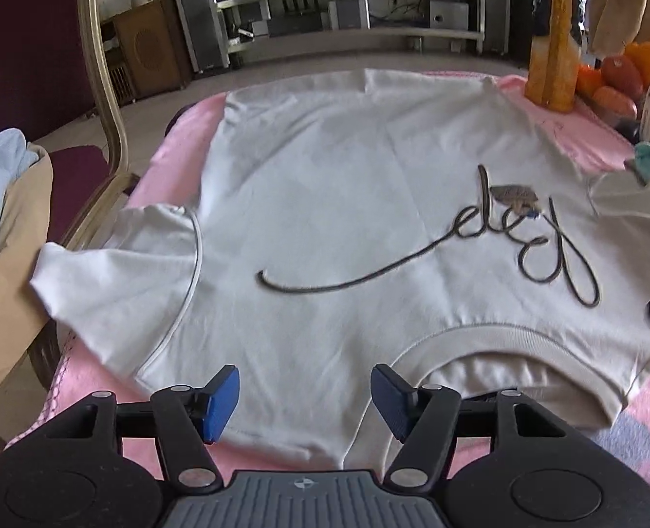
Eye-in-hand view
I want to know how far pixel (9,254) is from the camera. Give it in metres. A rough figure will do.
Somewhere near 0.20 metres.

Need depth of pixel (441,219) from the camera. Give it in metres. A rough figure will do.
Estimated at 0.31 metres.

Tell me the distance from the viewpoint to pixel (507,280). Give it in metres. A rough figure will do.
0.25 metres.

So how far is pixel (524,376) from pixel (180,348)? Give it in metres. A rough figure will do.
The distance is about 0.23 metres.

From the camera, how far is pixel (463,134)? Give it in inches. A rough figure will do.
It's about 16 inches away.

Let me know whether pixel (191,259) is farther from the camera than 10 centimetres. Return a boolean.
true

